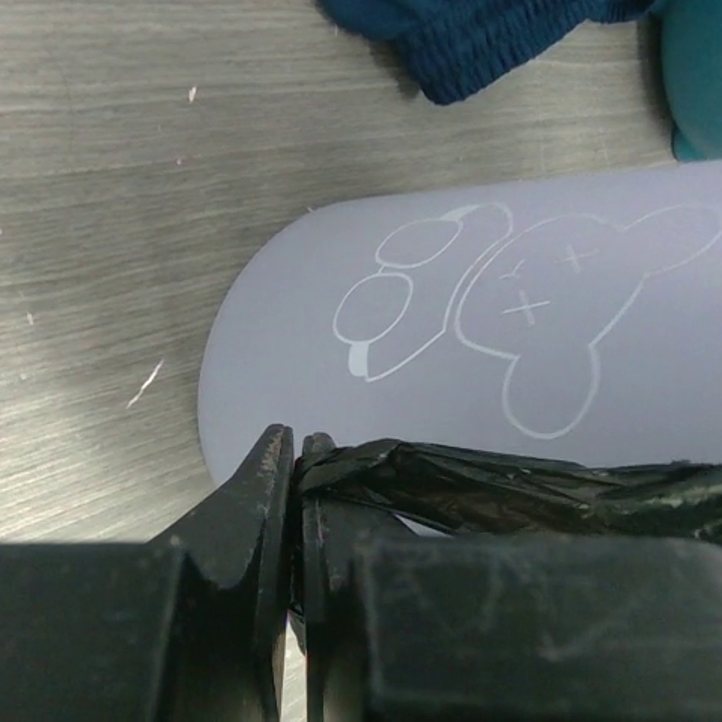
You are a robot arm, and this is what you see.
The dark blue cloth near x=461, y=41 lies roughly 23.6 cm from the fingertips.
